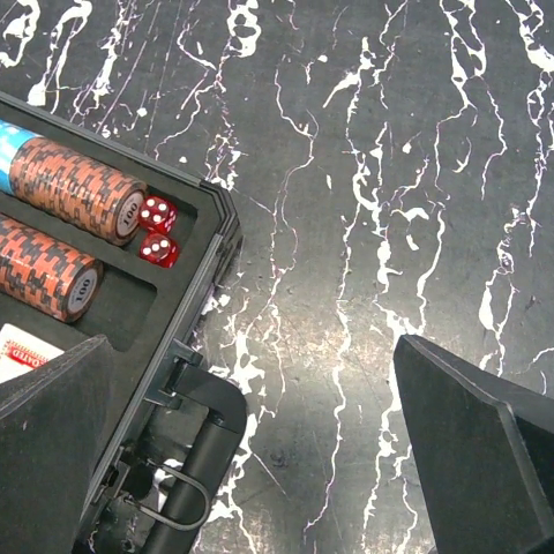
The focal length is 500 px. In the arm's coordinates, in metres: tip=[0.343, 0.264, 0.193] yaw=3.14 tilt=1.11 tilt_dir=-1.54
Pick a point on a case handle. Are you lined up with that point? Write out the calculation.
Case handle: pixel (204, 463)
Spot straight below the gripper: (273, 377)
Gap right in the image ≈ -0.040 m
Gap up in the image ≈ -0.050 m
Image right, in the arm's axes = (cos(yaw), sin(yaw)) = (cos(3.14), sin(3.14)) = (-1.000, 0.002)
Image up, in the arm's axes = (-sin(yaw), cos(yaw)) = (-0.002, -1.000)
Move = gap right × image right + gap up × image up = -0.040 × (-1.000, 0.002) + (-0.050) × (-0.002, -1.000) = (0.040, 0.050) m
New position = tip + move = (0.343, 0.264) + (0.040, 0.050) = (0.383, 0.314) m
Length of the move = √(0.040² + 0.050²) = 0.064 m
Lined up (within 0.02 m)? 0.064 ≥ 0.02, so no
